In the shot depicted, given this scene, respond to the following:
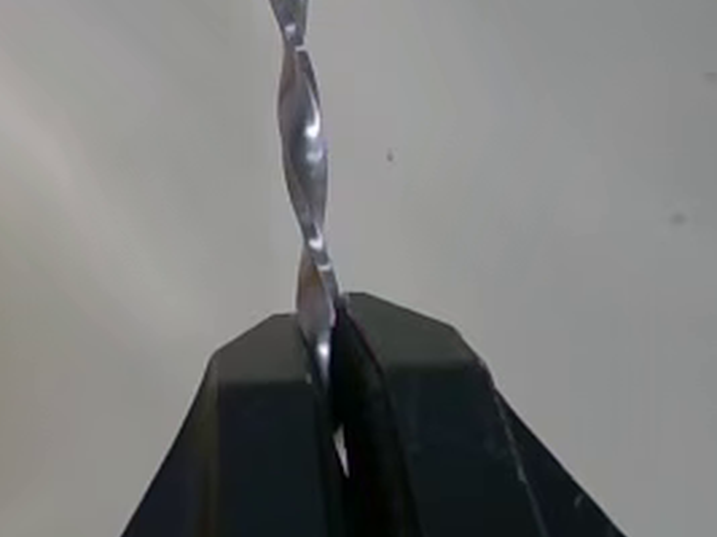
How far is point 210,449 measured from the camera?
7.0 cm

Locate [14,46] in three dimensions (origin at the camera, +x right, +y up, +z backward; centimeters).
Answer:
(-6.2, 4.0, -18.6)

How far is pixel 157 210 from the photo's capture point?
0.169 meters

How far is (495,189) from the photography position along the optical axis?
0.171 m

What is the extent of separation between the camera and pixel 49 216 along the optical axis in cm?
16.9

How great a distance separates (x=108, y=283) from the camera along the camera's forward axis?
6.42 inches

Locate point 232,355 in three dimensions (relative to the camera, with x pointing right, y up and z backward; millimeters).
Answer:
(-10, -7, -81)

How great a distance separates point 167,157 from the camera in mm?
174

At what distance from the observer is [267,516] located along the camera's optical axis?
2.51 inches

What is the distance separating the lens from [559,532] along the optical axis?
0.068 metres

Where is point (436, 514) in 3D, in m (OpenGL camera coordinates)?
(0.005, -0.015, -0.066)

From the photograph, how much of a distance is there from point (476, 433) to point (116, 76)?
129 millimetres

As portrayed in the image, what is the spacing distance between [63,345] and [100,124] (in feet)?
0.136

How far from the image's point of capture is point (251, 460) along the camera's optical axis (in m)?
0.068
